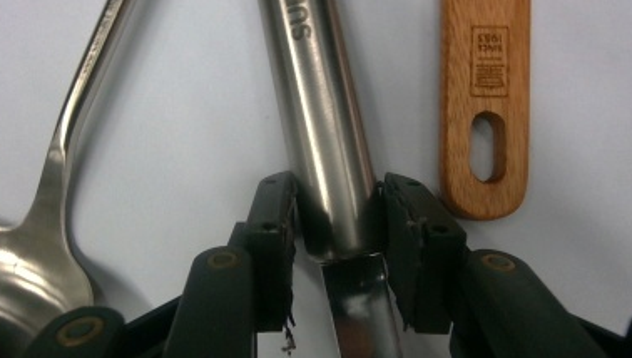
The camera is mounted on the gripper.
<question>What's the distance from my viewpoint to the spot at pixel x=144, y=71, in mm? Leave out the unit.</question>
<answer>114</answer>
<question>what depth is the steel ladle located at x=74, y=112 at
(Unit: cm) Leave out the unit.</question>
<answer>10.0</answer>
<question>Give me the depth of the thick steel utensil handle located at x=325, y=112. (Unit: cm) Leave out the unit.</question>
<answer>8.6</answer>
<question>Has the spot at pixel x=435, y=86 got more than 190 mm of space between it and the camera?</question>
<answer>no</answer>
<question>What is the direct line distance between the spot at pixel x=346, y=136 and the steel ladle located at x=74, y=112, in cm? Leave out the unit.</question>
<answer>7.7</answer>
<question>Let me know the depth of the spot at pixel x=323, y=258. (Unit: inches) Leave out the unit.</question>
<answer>3.4</answer>
